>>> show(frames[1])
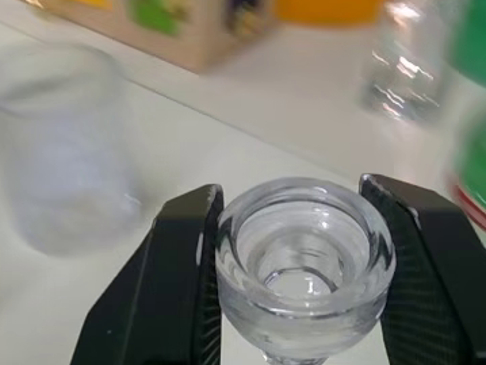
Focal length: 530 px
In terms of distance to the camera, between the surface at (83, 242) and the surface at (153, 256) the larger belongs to the surface at (83, 242).
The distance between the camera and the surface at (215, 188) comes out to 9 cm.
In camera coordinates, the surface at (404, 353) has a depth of 8 cm.
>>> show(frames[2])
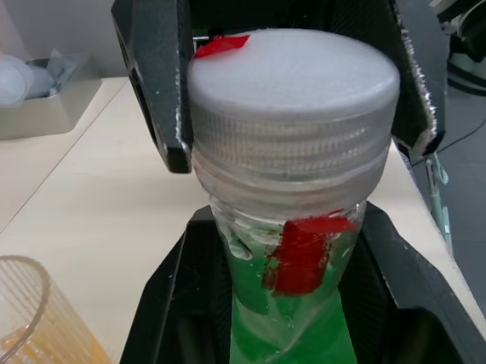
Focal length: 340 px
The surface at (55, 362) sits 15 cm from the camera.
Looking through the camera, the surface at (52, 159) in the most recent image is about 41 cm away.
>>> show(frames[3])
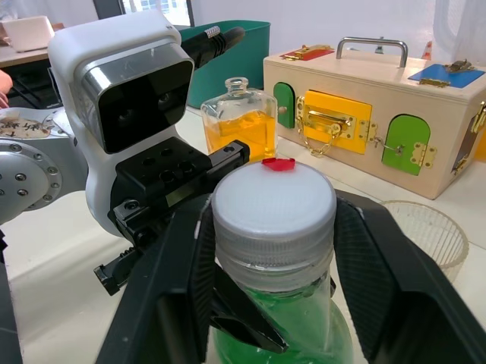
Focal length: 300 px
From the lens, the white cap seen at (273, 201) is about 9 cm away.
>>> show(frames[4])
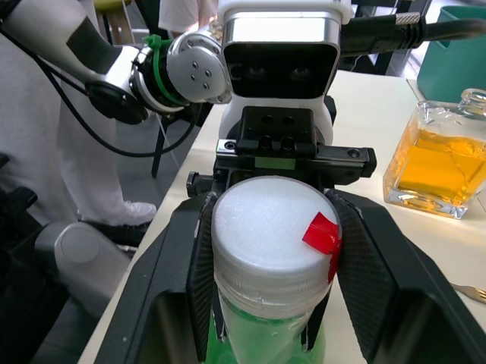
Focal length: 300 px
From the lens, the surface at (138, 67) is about 26 cm away.
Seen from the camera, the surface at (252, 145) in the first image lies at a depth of 37 cm.
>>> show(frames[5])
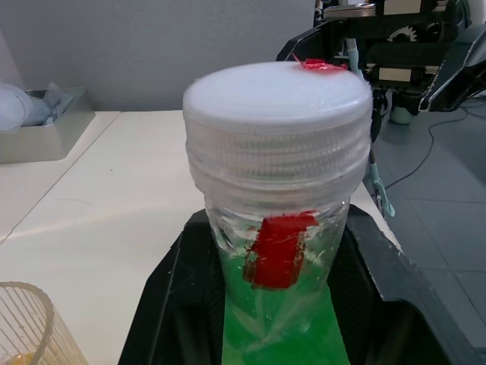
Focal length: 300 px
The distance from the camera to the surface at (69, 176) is 40 cm.
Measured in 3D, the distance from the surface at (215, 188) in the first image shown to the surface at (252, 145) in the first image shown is 28 cm.
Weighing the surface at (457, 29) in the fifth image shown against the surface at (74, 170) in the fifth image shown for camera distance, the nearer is the surface at (457, 29) in the fifth image shown.
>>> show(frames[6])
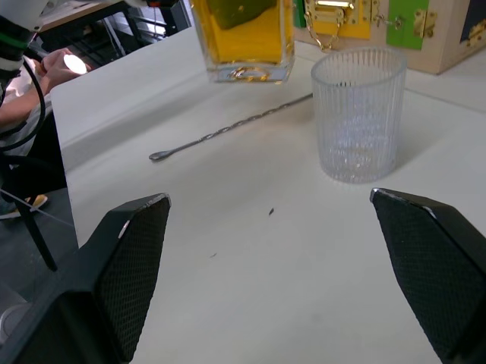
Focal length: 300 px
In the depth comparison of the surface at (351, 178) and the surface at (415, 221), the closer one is the surface at (415, 221).
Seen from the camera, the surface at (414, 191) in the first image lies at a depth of 9 cm.
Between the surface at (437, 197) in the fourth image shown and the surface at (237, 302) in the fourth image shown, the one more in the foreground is the surface at (237, 302) in the fourth image shown.
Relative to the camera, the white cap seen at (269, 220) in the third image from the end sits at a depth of 8 cm.
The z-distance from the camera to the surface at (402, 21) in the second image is 6 cm.
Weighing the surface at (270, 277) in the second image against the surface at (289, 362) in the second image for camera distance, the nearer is the surface at (270, 277) in the second image.
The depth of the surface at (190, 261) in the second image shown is 6 cm.
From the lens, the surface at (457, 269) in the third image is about 18 cm away.
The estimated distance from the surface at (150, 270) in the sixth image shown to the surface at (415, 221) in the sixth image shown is 7 cm.
